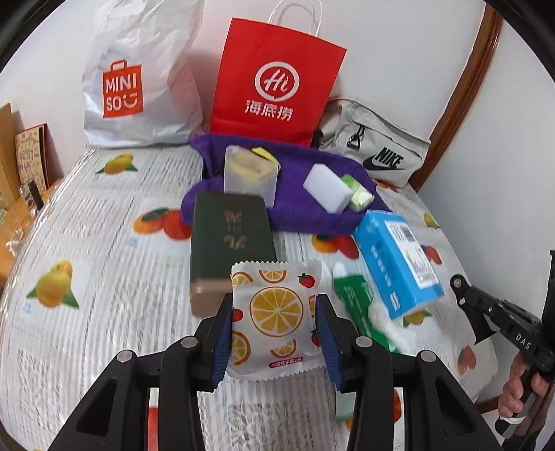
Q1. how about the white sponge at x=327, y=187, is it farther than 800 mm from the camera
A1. No.

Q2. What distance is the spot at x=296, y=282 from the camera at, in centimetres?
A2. Approximately 12.6 cm.

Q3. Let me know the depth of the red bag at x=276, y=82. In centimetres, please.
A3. Somewhere near 36.8 cm.

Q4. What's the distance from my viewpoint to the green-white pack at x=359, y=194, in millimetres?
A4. It's about 394 mm away.

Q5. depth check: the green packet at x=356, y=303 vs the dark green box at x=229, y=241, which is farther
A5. The green packet lies farther out.

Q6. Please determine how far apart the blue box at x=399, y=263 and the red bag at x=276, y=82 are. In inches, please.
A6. Roughly 14.9 in in a straight line.

